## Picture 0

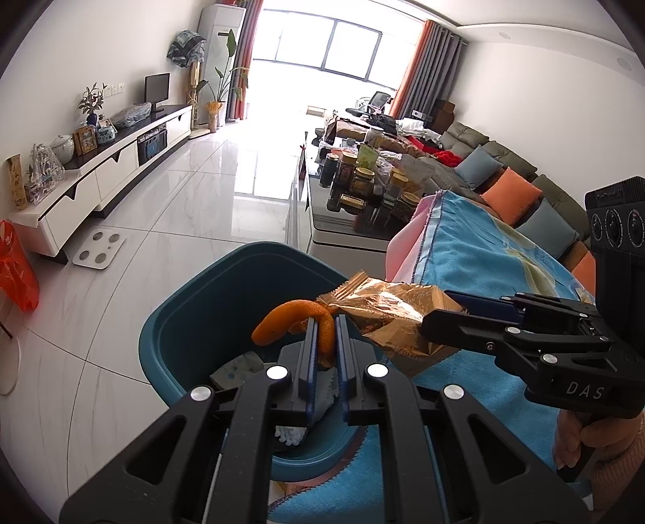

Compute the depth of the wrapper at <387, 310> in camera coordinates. 0.14 m
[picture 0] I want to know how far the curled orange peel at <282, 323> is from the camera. 0.12 m
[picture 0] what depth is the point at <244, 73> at 2.44 m
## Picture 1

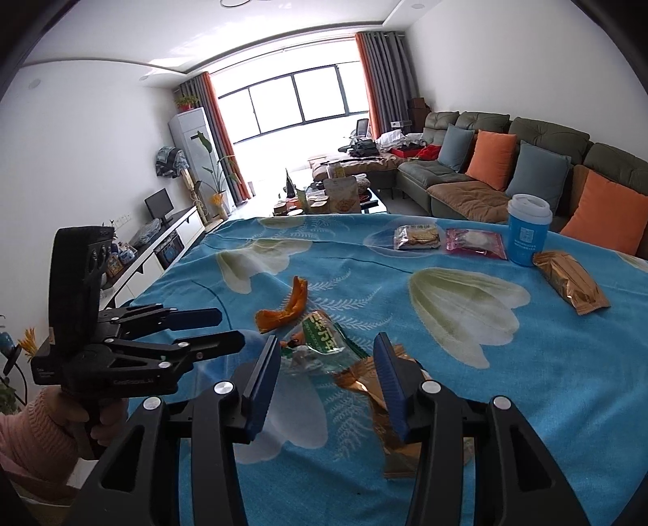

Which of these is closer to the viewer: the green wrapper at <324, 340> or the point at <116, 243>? the green wrapper at <324, 340>
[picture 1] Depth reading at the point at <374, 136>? 3.11 m
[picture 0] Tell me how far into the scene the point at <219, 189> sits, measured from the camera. 1.56 m
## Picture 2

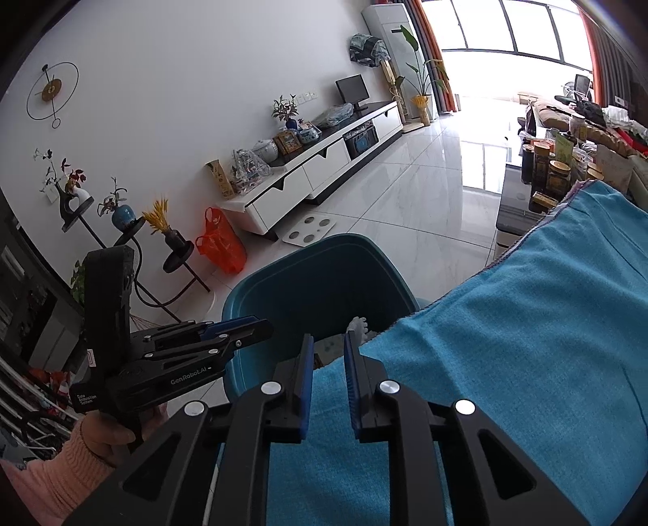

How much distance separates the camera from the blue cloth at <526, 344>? 0.10 m
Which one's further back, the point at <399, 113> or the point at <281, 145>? the point at <399, 113>
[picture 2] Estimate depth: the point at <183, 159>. 1.25 m
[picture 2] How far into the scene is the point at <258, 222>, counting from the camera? 1.46 m
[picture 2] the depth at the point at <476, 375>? 0.11 m
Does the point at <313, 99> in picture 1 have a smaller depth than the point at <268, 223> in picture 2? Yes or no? no
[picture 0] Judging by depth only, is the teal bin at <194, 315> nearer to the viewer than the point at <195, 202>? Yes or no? yes
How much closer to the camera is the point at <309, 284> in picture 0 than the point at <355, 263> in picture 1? 0.05 m
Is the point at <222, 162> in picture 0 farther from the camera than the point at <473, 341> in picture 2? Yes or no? yes
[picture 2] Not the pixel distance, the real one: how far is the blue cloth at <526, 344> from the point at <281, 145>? 1.83 m
